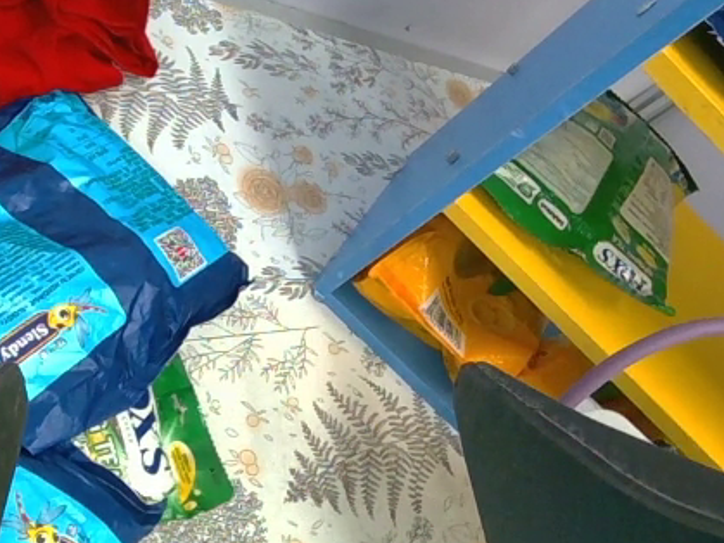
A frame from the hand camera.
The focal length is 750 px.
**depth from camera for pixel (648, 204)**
50.0 centimeters

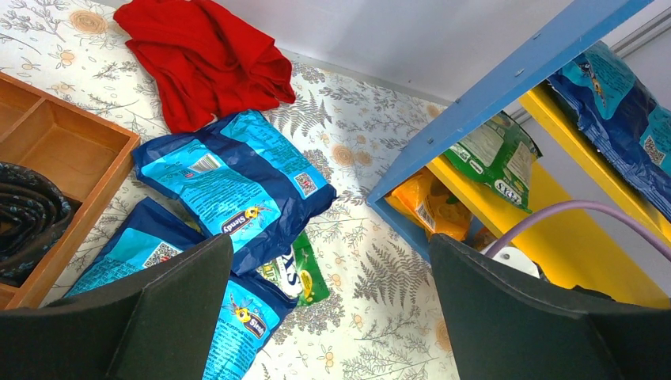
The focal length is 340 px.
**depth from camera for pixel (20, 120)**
31.4 centimeters

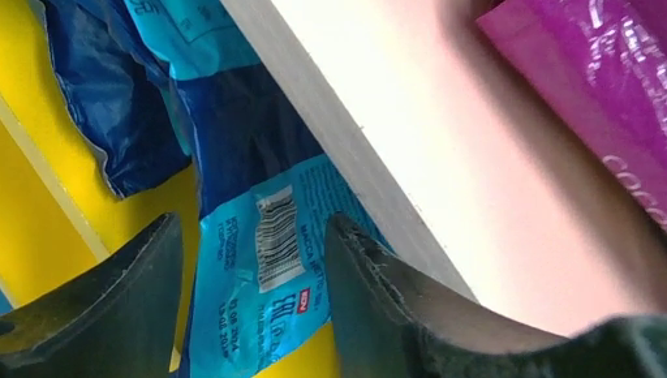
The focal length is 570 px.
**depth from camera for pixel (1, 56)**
19.2 centimeters

